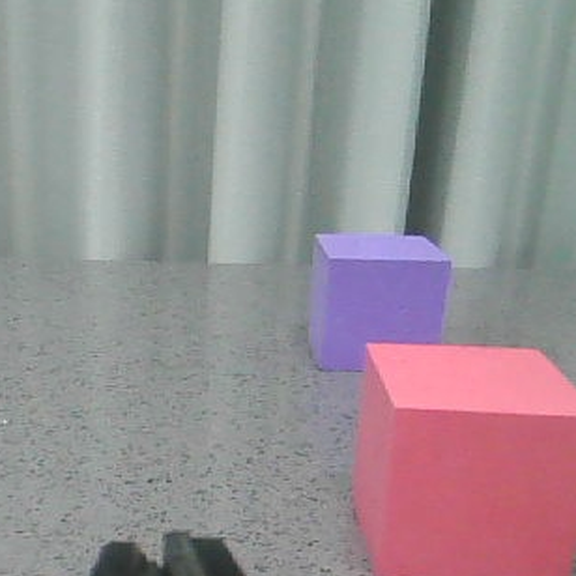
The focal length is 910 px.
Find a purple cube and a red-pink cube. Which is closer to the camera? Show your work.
Purple cube: at (378, 285), depth ≈ 45.4 cm
Red-pink cube: at (475, 434), depth ≈ 27.0 cm
Comparison: 27.0 < 45.4
Answer: red-pink cube
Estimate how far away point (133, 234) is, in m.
0.692
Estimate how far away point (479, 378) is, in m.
0.292
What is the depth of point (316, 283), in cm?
48.9
